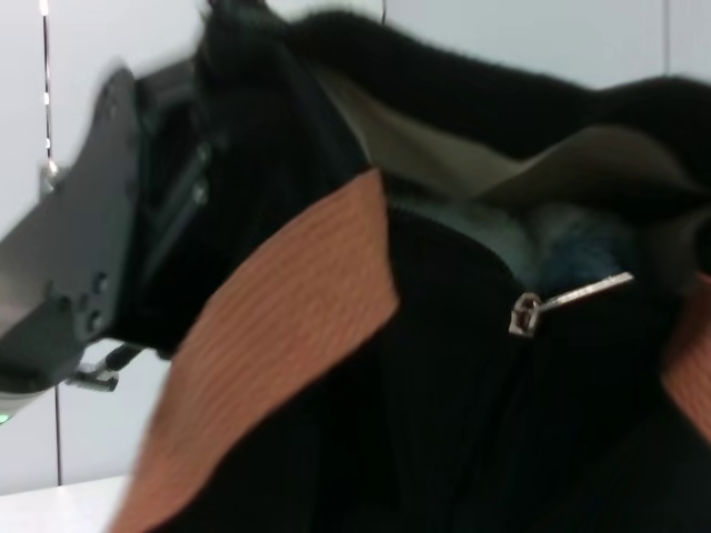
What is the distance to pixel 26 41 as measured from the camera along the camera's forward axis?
2.315 ft

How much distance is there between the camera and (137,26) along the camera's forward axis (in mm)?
756

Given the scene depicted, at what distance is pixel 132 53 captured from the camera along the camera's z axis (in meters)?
0.76

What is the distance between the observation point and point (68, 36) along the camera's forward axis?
2.374 ft

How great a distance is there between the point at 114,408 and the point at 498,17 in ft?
2.04

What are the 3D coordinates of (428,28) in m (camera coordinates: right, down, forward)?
(0.080, -0.296, 0.836)

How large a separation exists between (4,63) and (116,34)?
11.8cm

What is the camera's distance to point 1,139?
699 mm

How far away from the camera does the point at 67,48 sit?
2.374ft

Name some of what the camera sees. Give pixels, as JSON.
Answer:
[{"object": "zipper", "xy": [561, 300]}]

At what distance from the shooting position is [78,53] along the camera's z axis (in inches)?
28.72

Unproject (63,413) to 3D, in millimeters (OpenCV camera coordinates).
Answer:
(-332, 162, 754)

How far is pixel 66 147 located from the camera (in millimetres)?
728
